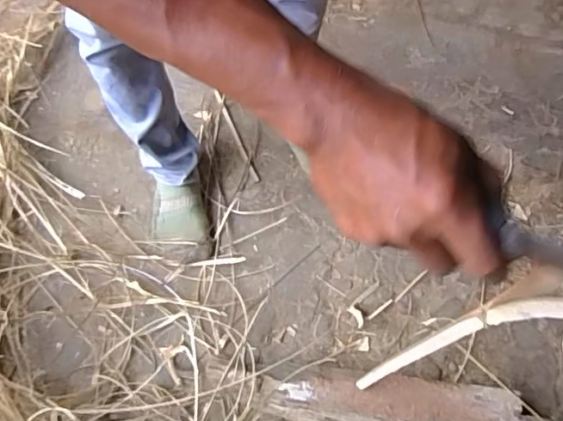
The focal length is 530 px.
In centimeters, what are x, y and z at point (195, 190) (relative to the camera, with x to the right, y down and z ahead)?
(-15.5, -3.7, 95.5)

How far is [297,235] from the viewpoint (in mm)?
963

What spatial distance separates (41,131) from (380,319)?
2.372ft

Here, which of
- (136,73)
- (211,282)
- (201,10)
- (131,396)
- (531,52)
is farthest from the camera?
(531,52)

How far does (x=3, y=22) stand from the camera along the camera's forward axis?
1032 mm

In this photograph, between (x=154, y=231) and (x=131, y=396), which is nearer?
(x=131, y=396)

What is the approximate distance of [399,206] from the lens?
0.29 m

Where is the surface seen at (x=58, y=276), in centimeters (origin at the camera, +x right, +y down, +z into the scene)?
(-38.2, 11.3, 91.2)

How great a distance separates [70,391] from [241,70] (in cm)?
74.1

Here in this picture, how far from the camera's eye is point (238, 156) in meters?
1.02

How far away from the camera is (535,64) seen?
1105 mm

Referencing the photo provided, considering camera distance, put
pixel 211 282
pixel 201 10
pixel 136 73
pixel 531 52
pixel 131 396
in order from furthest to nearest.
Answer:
1. pixel 531 52
2. pixel 211 282
3. pixel 131 396
4. pixel 136 73
5. pixel 201 10

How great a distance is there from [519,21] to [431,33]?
0.20 meters

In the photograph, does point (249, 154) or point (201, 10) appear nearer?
point (201, 10)

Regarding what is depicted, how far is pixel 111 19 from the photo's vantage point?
0.29 meters

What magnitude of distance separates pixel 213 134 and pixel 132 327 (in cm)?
39.2

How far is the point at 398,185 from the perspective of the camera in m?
0.29

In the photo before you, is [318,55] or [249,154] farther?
[249,154]

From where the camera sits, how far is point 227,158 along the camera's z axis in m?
1.02

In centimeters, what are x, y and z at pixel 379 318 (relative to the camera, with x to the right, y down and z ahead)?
(16.7, 18.5, 91.2)

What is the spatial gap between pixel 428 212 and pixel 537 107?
926mm

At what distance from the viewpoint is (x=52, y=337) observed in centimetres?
88.5

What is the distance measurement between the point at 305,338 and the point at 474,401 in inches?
10.97
